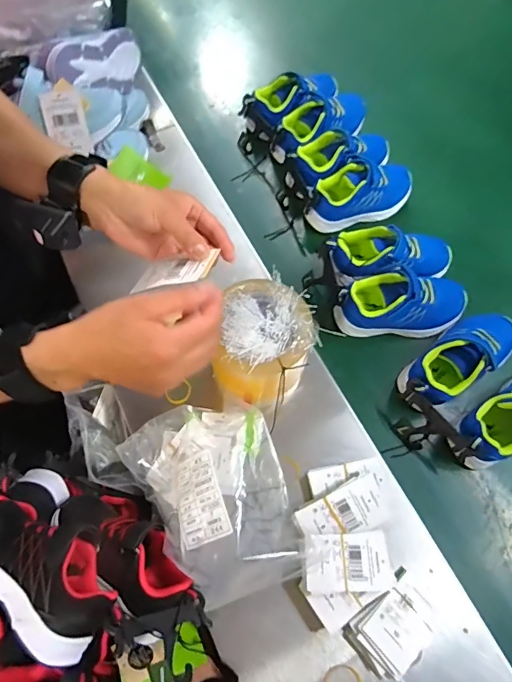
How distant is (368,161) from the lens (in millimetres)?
614

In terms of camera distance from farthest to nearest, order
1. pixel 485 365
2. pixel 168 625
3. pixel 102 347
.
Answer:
1. pixel 485 365
2. pixel 168 625
3. pixel 102 347

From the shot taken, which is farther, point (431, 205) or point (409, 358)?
point (431, 205)

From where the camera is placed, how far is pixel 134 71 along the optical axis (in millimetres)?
678

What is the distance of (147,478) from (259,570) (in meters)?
0.151

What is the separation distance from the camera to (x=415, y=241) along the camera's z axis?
23.25 inches

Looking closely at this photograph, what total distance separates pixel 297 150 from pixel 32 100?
341 mm

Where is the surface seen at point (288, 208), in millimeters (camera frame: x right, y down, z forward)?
(50, -203, 689)

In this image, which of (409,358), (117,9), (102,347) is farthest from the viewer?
(117,9)

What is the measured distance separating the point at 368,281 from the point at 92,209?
13.26 inches

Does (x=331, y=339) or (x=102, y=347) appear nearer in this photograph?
(x=102, y=347)

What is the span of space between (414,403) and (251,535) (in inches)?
9.14

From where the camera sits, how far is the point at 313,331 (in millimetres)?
440

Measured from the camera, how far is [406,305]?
1.771 feet

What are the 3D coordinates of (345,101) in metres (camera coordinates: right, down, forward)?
(0.143, -0.384, 0.718)

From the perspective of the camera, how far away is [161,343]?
1.028 ft

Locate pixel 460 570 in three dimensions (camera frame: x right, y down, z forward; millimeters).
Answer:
(230, 259, 505)

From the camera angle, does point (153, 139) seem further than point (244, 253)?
Yes

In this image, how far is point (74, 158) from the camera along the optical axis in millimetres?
423

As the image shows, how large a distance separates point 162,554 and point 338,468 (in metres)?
0.201

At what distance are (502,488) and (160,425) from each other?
39.8 centimetres

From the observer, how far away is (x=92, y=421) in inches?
21.49

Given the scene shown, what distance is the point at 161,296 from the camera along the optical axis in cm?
33.3
